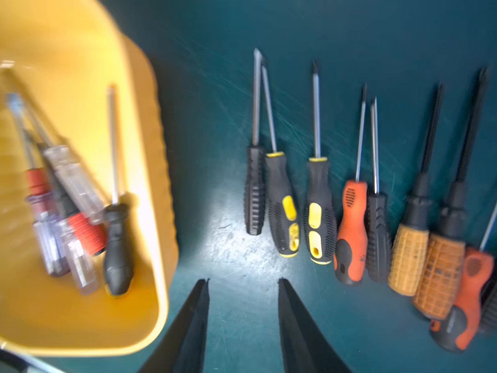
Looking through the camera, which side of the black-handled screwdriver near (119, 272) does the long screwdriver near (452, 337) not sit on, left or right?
left
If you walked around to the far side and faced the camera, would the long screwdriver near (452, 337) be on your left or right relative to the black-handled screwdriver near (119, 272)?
left
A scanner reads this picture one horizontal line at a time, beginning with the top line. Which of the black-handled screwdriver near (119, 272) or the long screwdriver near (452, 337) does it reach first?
the black-handled screwdriver
